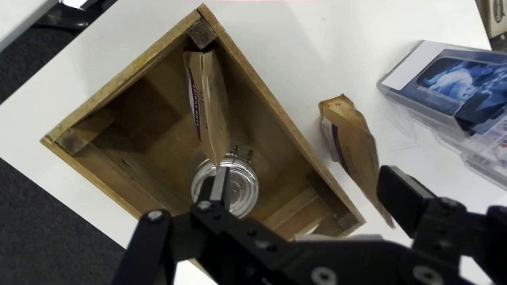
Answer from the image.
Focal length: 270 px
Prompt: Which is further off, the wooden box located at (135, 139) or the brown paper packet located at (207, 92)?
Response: wooden box

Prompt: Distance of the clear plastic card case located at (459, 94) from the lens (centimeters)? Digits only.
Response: 36.7

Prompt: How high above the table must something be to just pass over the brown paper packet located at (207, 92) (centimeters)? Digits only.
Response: 15.4

